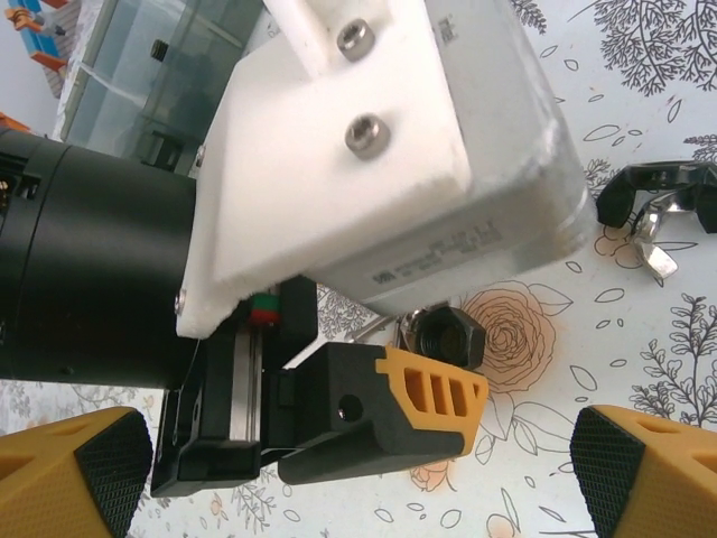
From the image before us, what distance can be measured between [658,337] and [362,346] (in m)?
0.093

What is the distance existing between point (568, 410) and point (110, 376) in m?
0.134

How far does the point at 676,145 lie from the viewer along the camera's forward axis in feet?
0.454

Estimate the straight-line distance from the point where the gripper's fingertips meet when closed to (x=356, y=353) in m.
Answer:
0.017

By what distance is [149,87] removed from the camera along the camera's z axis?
35.2 cm

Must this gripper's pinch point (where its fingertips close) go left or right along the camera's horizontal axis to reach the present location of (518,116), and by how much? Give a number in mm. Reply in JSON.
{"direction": "right", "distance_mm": 17}

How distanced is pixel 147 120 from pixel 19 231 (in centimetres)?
25.6

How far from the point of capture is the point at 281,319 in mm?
94

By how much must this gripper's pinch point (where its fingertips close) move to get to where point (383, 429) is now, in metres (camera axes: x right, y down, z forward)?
(0.005, 0.002, 0.004)

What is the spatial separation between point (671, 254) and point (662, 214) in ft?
0.043

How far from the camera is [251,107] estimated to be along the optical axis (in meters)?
0.076

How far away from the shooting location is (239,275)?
0.067m

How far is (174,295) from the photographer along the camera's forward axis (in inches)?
3.66

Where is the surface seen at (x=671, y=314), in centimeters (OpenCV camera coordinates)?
(9.3, 1.4, 13.1)

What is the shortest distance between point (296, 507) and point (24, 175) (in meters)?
0.186

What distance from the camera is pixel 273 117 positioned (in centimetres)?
7.1

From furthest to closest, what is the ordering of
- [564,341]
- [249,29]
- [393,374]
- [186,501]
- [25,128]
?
[25,128]
[249,29]
[186,501]
[564,341]
[393,374]

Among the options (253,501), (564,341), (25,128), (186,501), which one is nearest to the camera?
(564,341)

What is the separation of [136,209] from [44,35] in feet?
2.947

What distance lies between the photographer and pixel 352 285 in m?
0.068

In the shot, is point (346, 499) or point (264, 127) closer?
point (264, 127)

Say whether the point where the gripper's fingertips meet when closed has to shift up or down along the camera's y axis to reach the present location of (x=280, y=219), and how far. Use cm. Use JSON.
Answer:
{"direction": "up", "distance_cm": 4.1}

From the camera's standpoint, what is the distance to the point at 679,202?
0.425ft

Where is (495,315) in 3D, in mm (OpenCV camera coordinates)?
(51, 18, 166)

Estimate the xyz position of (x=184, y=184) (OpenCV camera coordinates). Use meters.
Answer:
(-0.041, -0.020, 0.104)

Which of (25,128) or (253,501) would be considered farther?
(25,128)

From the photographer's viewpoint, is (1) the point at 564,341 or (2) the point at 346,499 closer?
(1) the point at 564,341
